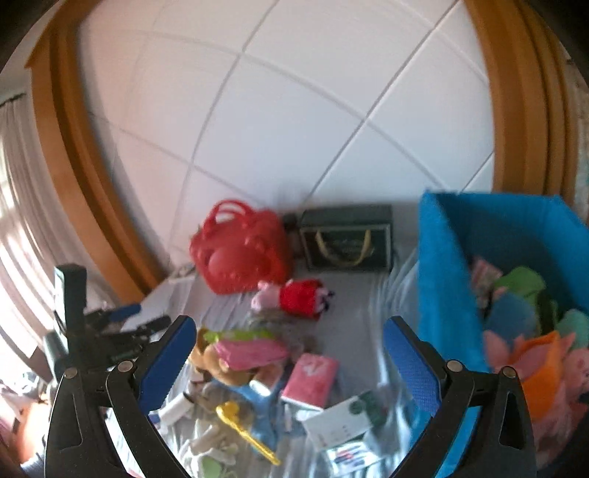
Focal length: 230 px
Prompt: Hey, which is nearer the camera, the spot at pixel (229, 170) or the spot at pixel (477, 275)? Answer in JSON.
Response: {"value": "spot at pixel (477, 275)"}

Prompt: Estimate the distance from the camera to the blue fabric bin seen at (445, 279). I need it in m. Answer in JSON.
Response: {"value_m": 0.237}

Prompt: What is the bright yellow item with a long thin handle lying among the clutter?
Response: It looks like a yellow plastic toy utensil, such as a spoon.

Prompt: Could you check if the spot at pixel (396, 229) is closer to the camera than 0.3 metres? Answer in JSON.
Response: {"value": false}

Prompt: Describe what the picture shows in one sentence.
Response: A gripper with two black fingers reaches toward a cluttered surface of toys and small items in front of a white quilted panel, with an open blue bin of soft toys on the right.

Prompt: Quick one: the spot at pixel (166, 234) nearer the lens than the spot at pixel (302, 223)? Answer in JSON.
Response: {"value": false}

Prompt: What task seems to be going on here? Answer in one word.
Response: Tidying

